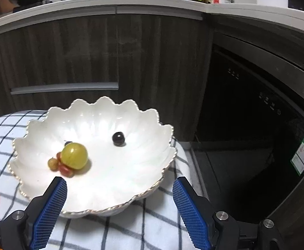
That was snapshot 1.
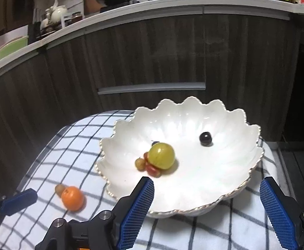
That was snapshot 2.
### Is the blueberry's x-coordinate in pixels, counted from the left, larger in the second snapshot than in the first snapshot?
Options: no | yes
yes

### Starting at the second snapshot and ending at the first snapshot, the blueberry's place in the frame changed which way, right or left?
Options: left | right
left

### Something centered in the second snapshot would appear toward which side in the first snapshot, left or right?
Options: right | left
left

